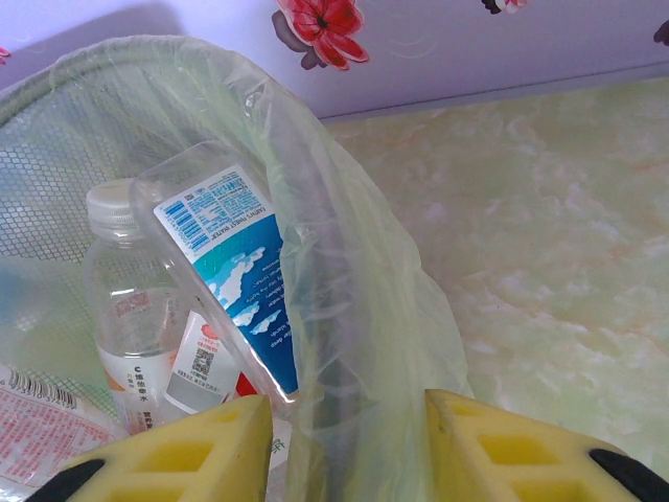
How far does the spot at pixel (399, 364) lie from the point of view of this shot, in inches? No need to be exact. about 3 in
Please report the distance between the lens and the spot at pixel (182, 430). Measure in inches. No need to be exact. about 3 in
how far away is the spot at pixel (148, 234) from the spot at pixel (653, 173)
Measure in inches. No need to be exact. about 14 in
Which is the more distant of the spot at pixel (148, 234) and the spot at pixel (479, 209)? the spot at pixel (479, 209)
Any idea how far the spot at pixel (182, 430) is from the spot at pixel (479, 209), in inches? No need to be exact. about 13 in
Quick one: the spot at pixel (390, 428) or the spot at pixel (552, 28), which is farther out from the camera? the spot at pixel (552, 28)
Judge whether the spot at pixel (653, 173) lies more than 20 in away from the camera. nope
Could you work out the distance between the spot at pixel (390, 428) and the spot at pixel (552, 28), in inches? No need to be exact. about 15 in
